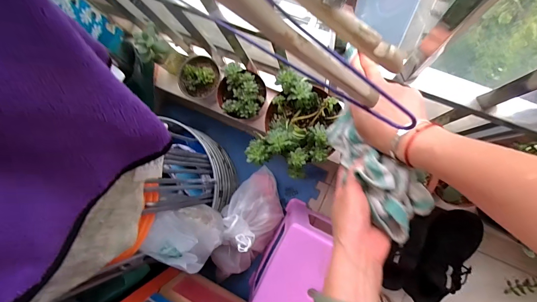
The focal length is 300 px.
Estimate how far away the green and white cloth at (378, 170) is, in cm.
37.1
